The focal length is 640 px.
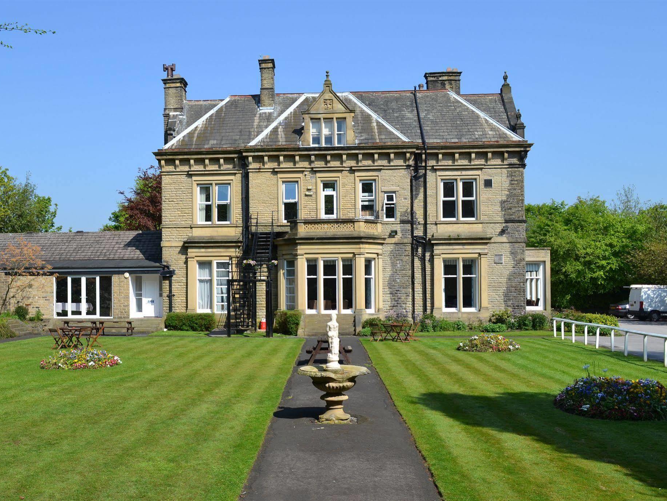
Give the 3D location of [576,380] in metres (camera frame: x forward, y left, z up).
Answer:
(13.10, -4.96, -2.65)

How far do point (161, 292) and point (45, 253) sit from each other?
6.93 m

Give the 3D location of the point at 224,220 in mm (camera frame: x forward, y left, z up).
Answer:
(31225, 5344, 1494)

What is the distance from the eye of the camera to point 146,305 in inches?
1261

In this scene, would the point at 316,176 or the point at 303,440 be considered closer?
the point at 303,440

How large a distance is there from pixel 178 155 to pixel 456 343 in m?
16.2

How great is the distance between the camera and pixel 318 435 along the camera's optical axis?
10583mm

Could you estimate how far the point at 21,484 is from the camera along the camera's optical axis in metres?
8.00

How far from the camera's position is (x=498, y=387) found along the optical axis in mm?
14622

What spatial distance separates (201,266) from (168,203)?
3.51m

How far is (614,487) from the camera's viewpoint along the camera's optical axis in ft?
26.2

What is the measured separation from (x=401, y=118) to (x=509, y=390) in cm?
2054

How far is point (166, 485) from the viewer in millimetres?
7981

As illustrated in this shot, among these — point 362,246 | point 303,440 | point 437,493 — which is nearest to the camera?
point 437,493

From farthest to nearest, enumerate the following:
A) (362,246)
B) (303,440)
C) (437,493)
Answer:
1. (362,246)
2. (303,440)
3. (437,493)

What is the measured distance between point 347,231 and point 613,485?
21.3 metres

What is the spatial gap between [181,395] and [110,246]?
876 inches

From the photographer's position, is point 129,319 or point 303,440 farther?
point 129,319

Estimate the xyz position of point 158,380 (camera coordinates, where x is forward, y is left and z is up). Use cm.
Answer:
(1523, 421, -313)

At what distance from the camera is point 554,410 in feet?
40.1

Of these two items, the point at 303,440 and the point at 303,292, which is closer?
the point at 303,440

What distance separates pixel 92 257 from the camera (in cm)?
3307

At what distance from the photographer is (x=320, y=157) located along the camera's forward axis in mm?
30447
